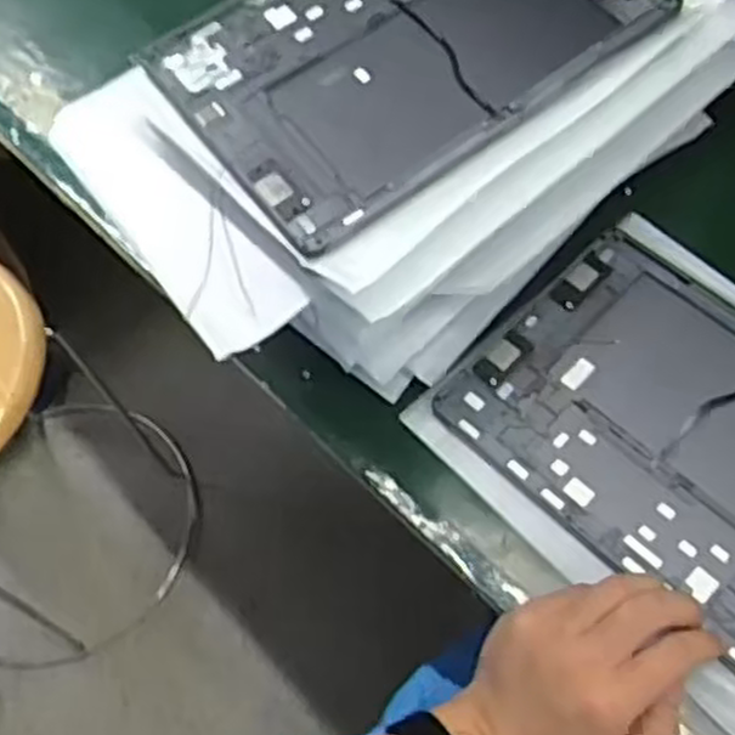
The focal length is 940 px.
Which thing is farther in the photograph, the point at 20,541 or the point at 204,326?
the point at 20,541

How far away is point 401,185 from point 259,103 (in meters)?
0.099

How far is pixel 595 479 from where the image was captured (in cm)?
51.0

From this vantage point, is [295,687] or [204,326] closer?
[204,326]

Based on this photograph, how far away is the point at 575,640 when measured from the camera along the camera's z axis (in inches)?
17.12

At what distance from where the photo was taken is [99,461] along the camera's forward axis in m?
1.358

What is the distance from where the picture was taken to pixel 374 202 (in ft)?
1.522

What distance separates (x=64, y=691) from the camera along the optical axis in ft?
3.970

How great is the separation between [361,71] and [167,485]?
3.040ft

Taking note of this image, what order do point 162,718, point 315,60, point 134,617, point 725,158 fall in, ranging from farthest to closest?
point 134,617
point 162,718
point 725,158
point 315,60

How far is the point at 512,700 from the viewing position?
450 mm

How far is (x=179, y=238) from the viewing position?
0.481 meters

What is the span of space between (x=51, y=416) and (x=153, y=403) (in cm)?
17.3

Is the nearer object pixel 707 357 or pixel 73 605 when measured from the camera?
pixel 707 357

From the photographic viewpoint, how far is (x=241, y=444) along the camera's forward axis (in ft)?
4.242

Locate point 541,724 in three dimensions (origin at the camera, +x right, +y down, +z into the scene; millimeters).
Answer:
(81, 166, 439)

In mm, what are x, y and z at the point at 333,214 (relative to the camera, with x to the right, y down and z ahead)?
(-17, -76, 466)

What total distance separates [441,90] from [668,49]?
0.414 ft

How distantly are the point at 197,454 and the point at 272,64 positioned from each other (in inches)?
34.57

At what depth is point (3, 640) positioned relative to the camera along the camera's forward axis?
50.83 inches

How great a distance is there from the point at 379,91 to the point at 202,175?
0.343 ft

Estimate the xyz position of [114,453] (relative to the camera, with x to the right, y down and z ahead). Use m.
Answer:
(-0.353, 0.120, 1.351)

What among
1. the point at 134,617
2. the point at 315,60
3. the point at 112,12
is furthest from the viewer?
the point at 134,617
